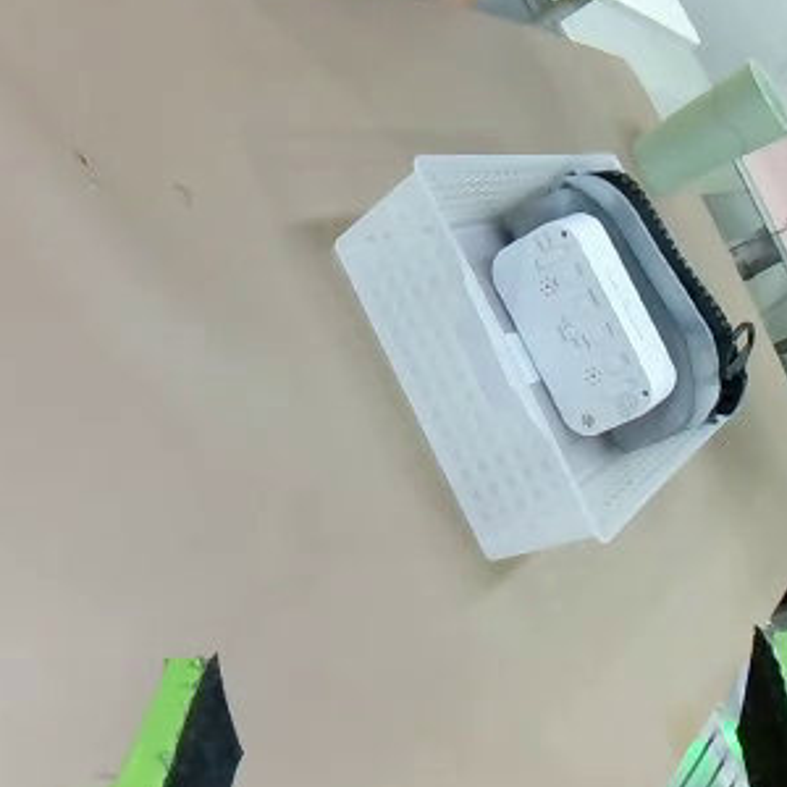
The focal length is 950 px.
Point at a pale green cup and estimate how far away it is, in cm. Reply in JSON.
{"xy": [738, 116], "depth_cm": 90.0}
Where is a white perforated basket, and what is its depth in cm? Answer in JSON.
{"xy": [533, 484], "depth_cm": 47.0}
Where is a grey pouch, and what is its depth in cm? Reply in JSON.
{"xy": [709, 352], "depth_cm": 60.8}
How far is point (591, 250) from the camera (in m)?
0.58
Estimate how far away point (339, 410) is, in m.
0.46
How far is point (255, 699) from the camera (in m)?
0.36
